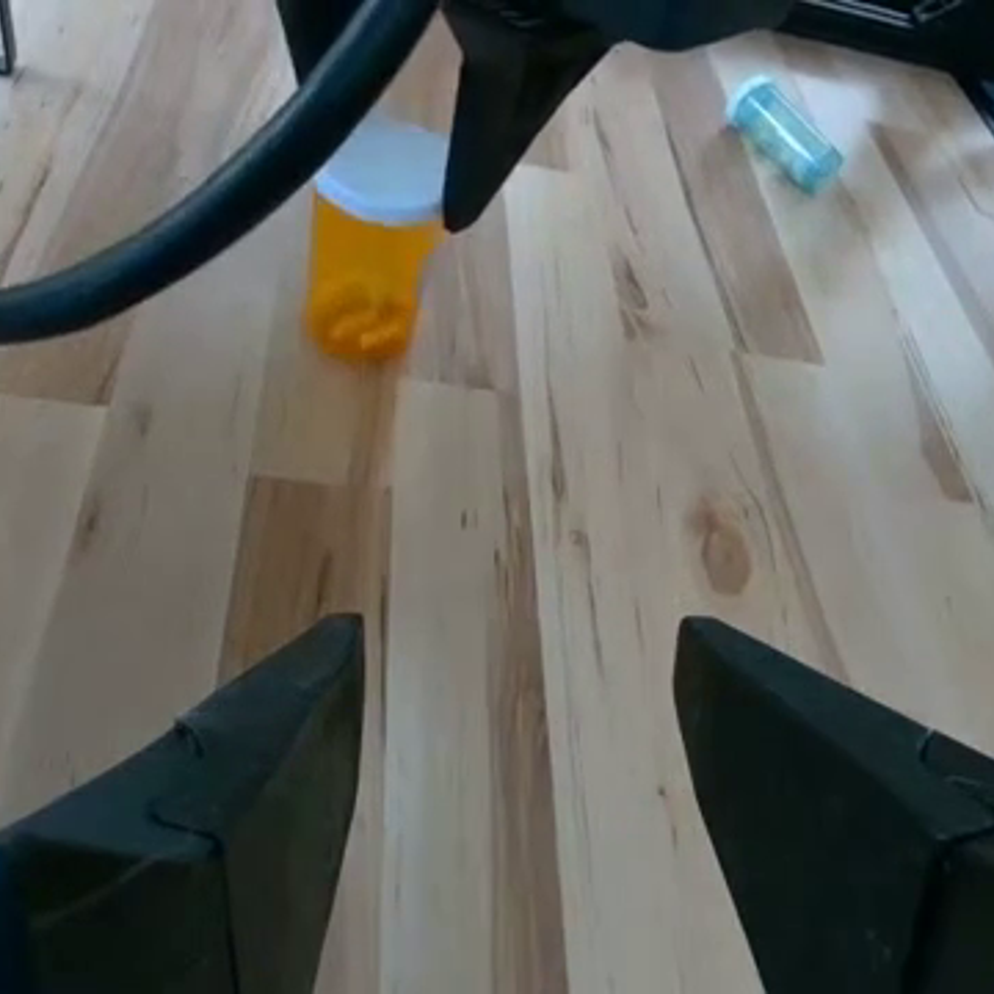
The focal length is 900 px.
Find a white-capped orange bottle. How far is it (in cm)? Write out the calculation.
Position in the image: (379, 180)
Edge pixels: (367, 360), (386, 120)
Apparent size = sqrt((386 - 367)^2 + (360 - 120)^2) = 241 px
Real size ≈ 7.6 cm
Depth = focal length * real size / apparent size = 900 * 7.6 / 241 = 28.4 cm
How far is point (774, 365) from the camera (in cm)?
35.9
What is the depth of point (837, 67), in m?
0.550
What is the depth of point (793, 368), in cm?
36.1
